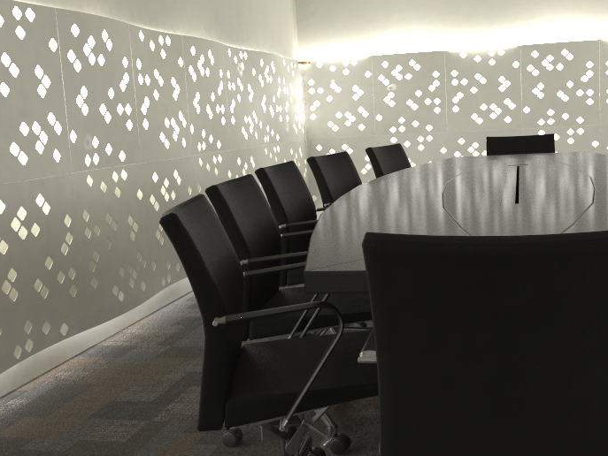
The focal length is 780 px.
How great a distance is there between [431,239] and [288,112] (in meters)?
5.15

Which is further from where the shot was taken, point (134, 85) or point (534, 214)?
point (134, 85)

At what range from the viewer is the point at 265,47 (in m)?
5.86

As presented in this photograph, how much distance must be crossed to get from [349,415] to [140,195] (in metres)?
1.90

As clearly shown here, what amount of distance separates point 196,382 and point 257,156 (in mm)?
2719

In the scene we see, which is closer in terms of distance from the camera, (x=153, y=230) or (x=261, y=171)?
(x=261, y=171)

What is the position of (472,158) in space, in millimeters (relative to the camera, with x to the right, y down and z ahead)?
(938, -388, 4328)

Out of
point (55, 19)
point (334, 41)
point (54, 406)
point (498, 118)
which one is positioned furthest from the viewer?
point (334, 41)

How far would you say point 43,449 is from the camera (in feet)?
7.77

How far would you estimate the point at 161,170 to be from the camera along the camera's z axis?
397 cm

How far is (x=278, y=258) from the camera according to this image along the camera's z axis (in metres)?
2.14

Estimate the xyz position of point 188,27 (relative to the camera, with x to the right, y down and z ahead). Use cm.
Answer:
(-66, -114, 451)

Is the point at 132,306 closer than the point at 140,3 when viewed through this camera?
Yes

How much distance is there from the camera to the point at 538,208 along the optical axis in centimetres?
205

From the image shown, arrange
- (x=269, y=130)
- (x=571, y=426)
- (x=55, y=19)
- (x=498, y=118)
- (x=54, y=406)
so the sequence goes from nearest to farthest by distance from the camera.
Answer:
(x=571, y=426) < (x=54, y=406) < (x=55, y=19) < (x=269, y=130) < (x=498, y=118)

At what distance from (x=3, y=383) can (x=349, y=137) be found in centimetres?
412

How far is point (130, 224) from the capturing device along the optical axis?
382 centimetres

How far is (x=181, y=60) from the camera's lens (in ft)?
14.5

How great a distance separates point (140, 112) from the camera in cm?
380

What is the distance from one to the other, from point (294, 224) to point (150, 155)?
1296 mm

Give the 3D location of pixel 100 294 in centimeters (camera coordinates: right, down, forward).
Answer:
(-86, 28, 341)

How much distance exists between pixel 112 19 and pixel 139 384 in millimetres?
1646

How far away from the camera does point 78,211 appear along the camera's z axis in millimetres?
3275
